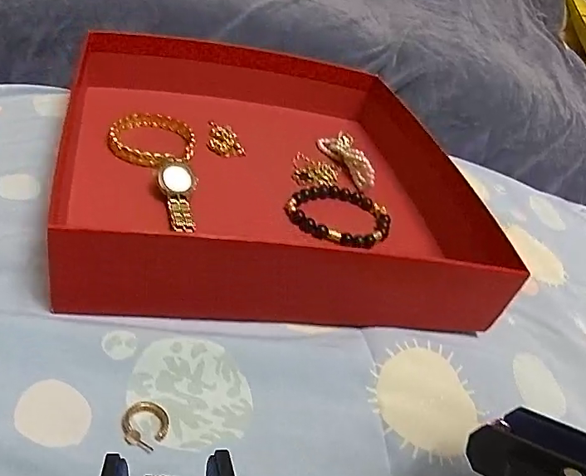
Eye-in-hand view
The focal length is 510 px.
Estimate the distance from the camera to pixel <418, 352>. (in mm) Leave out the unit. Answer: 258
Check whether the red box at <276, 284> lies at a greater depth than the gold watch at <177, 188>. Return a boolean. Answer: False
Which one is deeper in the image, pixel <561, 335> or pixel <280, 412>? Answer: pixel <561, 335>
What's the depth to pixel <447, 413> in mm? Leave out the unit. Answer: 237
